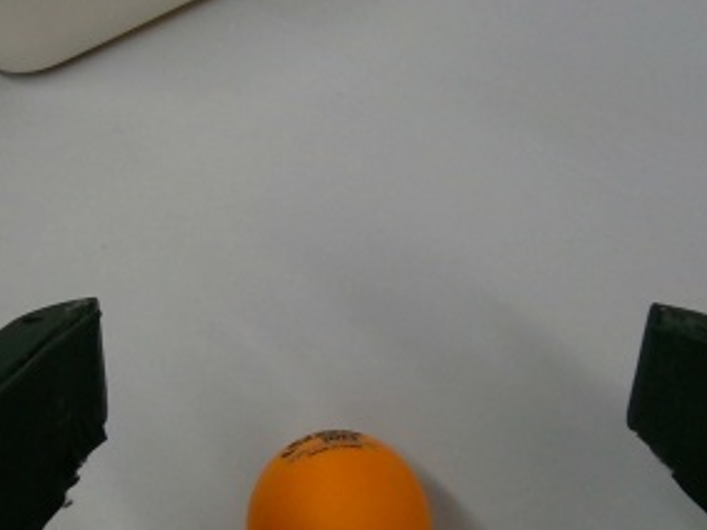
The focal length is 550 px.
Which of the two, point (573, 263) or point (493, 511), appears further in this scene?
point (573, 263)

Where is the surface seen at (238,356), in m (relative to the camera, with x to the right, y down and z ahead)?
(-0.036, 0.029, 0.168)

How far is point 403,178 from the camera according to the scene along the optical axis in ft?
0.704

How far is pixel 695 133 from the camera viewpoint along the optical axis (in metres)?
0.221

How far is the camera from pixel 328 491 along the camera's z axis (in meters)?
0.109

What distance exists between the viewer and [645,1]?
0.288 metres

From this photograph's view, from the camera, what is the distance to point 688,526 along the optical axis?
13.4cm

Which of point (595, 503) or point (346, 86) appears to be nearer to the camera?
point (595, 503)

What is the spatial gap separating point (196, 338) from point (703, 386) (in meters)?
0.137

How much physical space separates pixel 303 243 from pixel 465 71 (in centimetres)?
12.4

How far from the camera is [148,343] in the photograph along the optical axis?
17.2 cm

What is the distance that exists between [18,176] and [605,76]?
10.31 inches

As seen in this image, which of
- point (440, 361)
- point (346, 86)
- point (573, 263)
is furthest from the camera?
point (346, 86)

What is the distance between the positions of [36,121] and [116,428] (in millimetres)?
177

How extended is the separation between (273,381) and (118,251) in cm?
8.4

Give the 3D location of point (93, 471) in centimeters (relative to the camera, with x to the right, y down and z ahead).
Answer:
(-7.3, 5.8, 14.6)

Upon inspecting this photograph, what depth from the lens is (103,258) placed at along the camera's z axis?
19.6 cm

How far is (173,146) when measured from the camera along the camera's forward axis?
0.236 metres

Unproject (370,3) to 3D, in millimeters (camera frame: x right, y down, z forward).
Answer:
(9, -146, 307)

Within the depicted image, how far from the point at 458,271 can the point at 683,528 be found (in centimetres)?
9.0

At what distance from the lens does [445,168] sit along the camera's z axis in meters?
0.217

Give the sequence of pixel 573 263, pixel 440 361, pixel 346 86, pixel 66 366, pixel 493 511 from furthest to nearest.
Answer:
pixel 346 86
pixel 573 263
pixel 440 361
pixel 493 511
pixel 66 366
